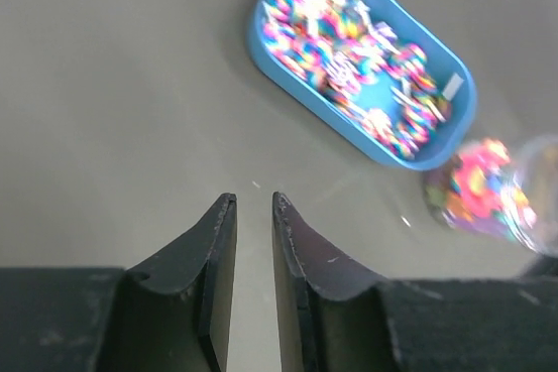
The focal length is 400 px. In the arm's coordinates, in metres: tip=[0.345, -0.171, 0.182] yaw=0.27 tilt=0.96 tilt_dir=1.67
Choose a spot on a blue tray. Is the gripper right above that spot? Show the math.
Blue tray: at (443, 64)
Going straight down, the gripper lands at: (206, 191)
Gap right in the picture ~ 0.192 m
Gap up in the picture ~ 0.104 m
Picture right, in the arm's axes = (cos(yaw), sin(yaw)) = (cos(0.27), sin(0.27)) = (0.964, 0.267)
Picture up, in the arm's axes = (-sin(yaw), cos(yaw)) = (-0.267, 0.964)
Move = gap right * picture right + gap up * picture up = 0.192 * (0.964, 0.267) + 0.104 * (-0.267, 0.964) = (0.157, 0.152) m
Goal = tip + move = (0.345, -0.171) + (0.157, 0.152) = (0.502, -0.019) m
Distance to move = sqrt(0.157**2 + 0.152**2) = 0.219 m
Lined up (within 0.02 m)? 0.219 >= 0.02, so no
